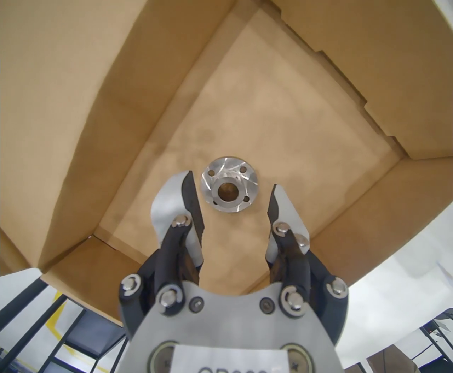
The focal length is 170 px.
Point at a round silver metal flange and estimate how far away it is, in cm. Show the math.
Position in the image: (229, 190)
Endpoints: (200, 184), (257, 184)
Apparent size = 257 - 200 = 57 px
Physical size ≈ 5.3 cm
Distance = focal length * physical size / apparent size = 170 * 5.3 / 57 = 15.8 cm
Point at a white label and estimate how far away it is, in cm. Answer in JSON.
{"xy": [226, 360], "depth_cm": 4.7}
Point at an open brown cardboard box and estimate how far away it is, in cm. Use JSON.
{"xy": [282, 116], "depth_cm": 14.3}
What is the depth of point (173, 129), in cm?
14.9
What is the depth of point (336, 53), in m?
0.120
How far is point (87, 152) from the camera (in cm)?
9.9
